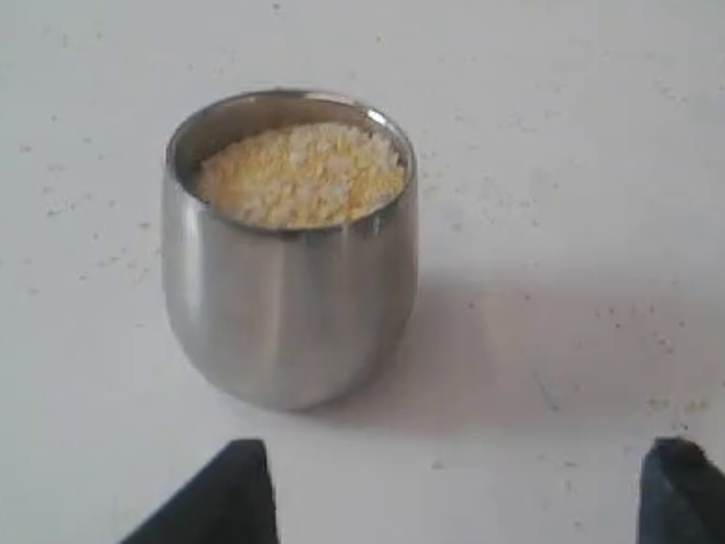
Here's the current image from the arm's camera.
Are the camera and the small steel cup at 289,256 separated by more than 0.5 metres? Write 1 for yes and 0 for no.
0
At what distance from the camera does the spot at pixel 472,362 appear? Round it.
0.31 metres
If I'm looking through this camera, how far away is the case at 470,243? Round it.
Not visible
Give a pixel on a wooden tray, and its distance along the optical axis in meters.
Wooden tray not found
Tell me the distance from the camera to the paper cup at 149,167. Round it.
Paper cup not visible
